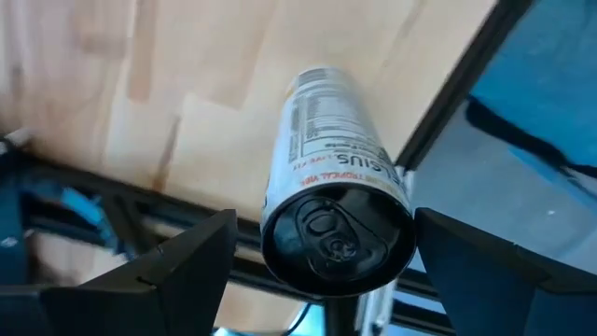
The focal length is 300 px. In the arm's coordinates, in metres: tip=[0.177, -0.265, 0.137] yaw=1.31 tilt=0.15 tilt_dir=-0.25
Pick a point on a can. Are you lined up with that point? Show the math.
Can: pixel (339, 243)
Where the gripper would land: (328, 223)
Offset right in the image ≈ 0.003 m
Offset up in the image ≈ -0.004 m
Image right, in the arm's axes = (cos(yaw), sin(yaw)) = (cos(1.31), sin(1.31)) = (0.258, 0.966)
Image up, in the arm's axes = (-sin(yaw), cos(yaw)) = (-0.966, 0.258)
Move = offset right · image right + offset up · image up = 0.003 · (0.258, 0.966) + (-0.004) · (-0.966, 0.258) = (0.005, 0.002) m
Target = tip + move = (0.177, -0.265) + (0.005, 0.002) = (0.182, -0.263) m
Length of the move = √(0.005² + 0.002²) = 0.005 m
Lined up (within 0.02 m)? 0.005 < 0.02, so yes
